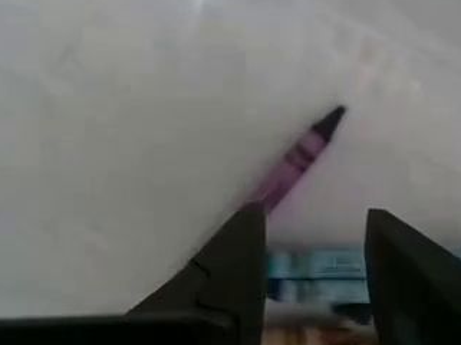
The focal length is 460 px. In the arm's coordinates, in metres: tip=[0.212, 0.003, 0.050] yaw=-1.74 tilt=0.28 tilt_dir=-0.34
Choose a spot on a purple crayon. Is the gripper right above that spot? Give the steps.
Purple crayon: at (305, 151)
Spot straight below the gripper: (300, 191)
Offset right in the picture: about 0.002 m
Offset up in the picture: about 0.013 m
Picture right, in the arm's axes = (cos(yaw), sin(yaw)) = (cos(-1.74), sin(-1.74)) = (-0.168, -0.986)
Picture up, in the arm's axes = (-sin(yaw), cos(yaw)) = (0.986, -0.168)
Move = offset right * picture right + offset up * picture up = 0.002 * (-0.168, -0.986) + 0.013 * (0.986, -0.168) = (0.012, -0.004) m
Target = tip + move = (0.212, 0.003) + (0.012, -0.004) = (0.224, -0.001) m
Length of the move = sqrt(0.012^2 + (-0.004)^2) = 0.013 m
Lined up (within 0.02 m)? 0.013 < 0.02, so yes
